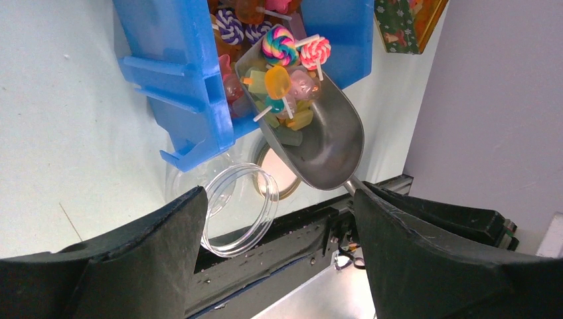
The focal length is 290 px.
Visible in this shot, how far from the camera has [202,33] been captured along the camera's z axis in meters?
0.119

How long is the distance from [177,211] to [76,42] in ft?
0.482

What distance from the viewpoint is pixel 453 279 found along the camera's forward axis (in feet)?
0.207

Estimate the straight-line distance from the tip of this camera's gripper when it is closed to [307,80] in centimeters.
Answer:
9.7

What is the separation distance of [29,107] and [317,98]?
0.643 feet

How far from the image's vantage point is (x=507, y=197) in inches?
25.44

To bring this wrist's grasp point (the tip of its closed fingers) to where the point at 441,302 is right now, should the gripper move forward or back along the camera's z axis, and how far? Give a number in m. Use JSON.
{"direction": "back", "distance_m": 0.081}

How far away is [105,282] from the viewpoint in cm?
6.4

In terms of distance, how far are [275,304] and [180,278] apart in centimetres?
38.1

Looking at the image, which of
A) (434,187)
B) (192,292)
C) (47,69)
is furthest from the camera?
(434,187)

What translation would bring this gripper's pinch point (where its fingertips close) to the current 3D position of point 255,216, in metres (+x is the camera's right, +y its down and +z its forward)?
(-0.032, 0.052, 0.206)

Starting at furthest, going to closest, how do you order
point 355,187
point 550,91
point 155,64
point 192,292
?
1. point 550,91
2. point 192,292
3. point 355,187
4. point 155,64

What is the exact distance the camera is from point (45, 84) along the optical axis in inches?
6.82

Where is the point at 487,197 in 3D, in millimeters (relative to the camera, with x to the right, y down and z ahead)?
(485, 89, 672)

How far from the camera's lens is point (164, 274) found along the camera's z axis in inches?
3.78

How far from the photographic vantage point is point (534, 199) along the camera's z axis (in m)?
0.613

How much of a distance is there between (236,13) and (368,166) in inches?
16.96

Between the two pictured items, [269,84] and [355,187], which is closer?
[269,84]

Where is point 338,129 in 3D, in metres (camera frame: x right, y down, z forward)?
(0.050, -0.027, 0.257)

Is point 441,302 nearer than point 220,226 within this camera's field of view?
Yes

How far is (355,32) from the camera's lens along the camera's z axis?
0.708ft

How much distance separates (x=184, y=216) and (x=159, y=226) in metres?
0.022

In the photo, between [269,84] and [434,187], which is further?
[434,187]

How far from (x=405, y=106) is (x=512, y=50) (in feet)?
0.861

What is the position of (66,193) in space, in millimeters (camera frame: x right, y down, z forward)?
(-152, 24, 199)

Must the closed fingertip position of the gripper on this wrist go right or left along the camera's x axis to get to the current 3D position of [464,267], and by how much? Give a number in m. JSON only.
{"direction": "right", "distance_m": 0.040}

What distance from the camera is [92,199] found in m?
0.212
